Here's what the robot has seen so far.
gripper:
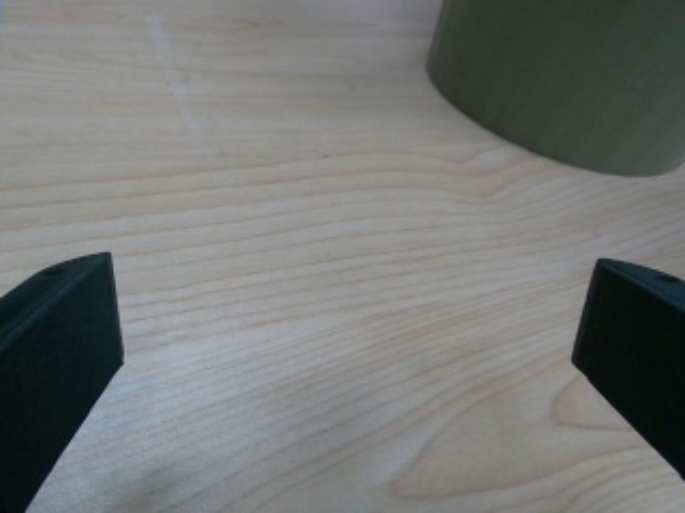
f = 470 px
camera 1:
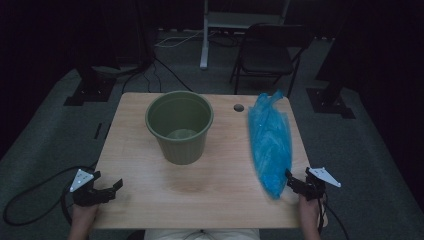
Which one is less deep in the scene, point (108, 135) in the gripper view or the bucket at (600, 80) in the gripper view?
Point (108, 135) in the gripper view.
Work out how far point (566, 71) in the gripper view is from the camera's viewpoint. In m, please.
Approx. 0.221 meters.
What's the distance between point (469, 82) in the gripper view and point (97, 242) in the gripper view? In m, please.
Approx. 0.203 meters.
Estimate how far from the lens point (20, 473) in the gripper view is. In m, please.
Approx. 0.057 meters.
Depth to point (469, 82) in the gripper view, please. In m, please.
Approx. 0.254 meters.
